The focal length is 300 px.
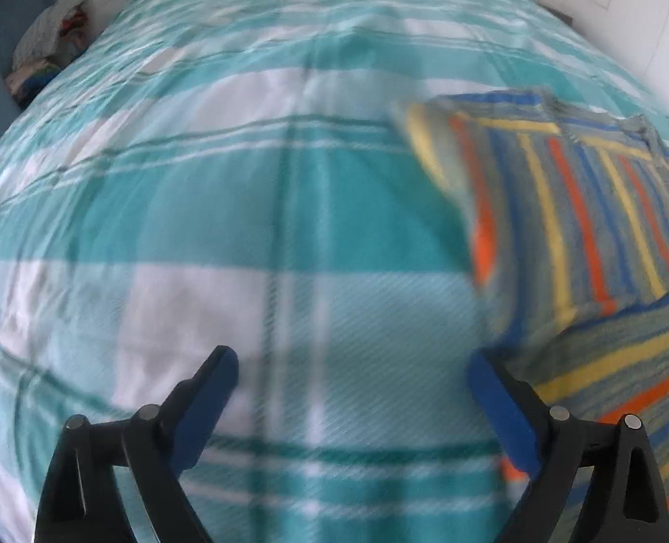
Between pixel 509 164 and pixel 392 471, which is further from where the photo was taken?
pixel 509 164

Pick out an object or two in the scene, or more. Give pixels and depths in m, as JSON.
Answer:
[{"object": "teal-and-white checked spread", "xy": [257, 247], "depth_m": 0.129}, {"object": "partly folded striped garment", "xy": [596, 217], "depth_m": 0.124}]

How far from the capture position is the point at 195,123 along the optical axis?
174mm

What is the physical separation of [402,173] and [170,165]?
0.14 m

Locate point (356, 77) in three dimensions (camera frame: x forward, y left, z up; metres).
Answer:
(0.188, -0.014, 0.144)

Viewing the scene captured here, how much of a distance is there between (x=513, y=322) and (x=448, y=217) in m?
0.06

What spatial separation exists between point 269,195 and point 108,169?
0.14m

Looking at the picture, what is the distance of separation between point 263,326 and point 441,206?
0.10 metres

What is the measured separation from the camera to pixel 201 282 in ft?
0.41

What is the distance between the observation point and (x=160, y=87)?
0.22m

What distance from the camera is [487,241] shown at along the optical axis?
0.397ft

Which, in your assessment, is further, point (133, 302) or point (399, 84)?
point (399, 84)

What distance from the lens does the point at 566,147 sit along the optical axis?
0.15 meters

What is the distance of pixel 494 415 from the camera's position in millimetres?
77

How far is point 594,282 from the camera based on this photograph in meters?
0.11

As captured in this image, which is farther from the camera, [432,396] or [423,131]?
[423,131]

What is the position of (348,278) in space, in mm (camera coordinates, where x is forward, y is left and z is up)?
(121, -6, -3)

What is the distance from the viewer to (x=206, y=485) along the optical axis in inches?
3.37
